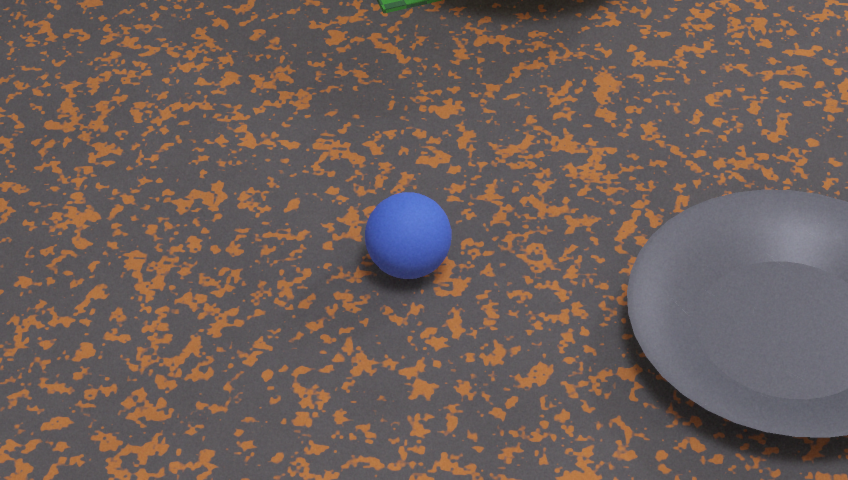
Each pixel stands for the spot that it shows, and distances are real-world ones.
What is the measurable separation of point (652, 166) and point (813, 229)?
90mm

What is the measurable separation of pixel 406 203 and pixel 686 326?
137 millimetres

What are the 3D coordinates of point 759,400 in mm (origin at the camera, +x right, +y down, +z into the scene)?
(144, 69, 757)

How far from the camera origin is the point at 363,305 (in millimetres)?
809

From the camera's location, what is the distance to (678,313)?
791mm

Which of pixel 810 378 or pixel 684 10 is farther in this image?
pixel 684 10

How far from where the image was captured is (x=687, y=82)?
913mm

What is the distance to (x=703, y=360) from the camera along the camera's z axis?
0.775 meters

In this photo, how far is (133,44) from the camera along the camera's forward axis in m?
0.940

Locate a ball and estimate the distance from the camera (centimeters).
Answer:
(408, 235), 79.1 centimeters

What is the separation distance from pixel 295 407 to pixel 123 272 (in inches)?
4.61

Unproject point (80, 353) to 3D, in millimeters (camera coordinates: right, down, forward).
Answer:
(-154, 51, 791)

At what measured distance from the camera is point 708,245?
816 millimetres

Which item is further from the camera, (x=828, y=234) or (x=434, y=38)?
(x=434, y=38)

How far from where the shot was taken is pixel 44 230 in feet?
2.772

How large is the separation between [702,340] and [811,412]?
62mm

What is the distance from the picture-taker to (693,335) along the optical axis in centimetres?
78.6

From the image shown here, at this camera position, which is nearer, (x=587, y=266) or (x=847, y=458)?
(x=847, y=458)
